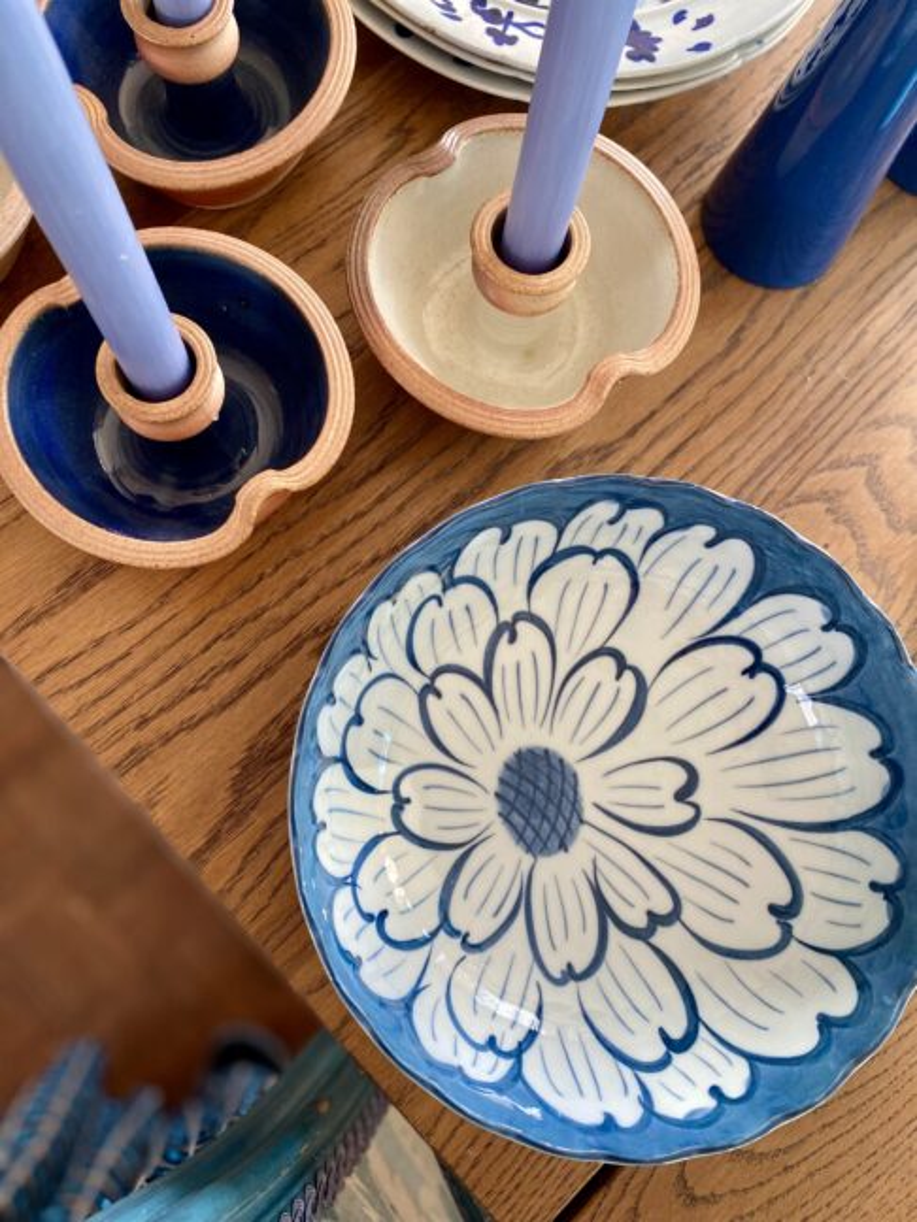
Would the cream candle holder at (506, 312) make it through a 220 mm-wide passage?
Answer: Yes
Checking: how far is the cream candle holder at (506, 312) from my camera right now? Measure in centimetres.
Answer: 55.5 cm
